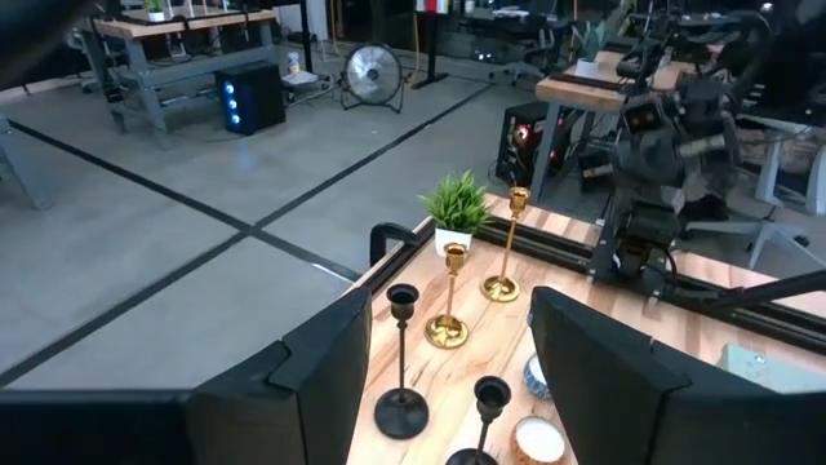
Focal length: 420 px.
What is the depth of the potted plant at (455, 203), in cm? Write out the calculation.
True size ≈ 13.9 cm
Endpoints: (447, 177), (469, 247)
Apparent size = √((469 − 447)² + (247 − 177)²) = 73 px
Depth = focal length × true size ÷ apparent size = 420 × 13.9 ÷ 73 = 80.0 cm
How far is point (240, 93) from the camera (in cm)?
359.3
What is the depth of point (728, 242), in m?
2.482
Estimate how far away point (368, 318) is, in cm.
10.1
